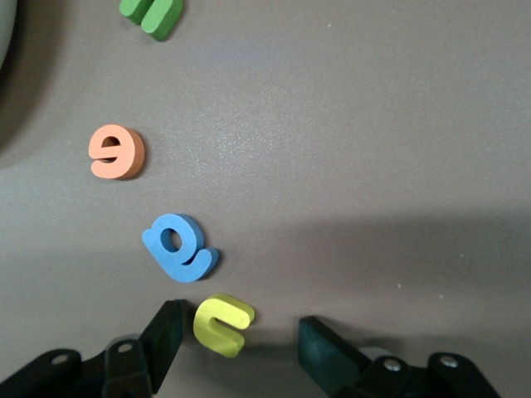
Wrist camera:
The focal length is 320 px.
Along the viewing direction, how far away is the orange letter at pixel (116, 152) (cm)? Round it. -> 15 centimetres
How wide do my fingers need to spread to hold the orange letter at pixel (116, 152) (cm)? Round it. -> 3 centimetres
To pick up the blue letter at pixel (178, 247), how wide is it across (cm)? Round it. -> 3 centimetres
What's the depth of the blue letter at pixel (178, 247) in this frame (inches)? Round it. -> 6 inches
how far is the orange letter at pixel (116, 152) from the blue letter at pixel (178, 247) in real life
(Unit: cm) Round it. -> 5 centimetres
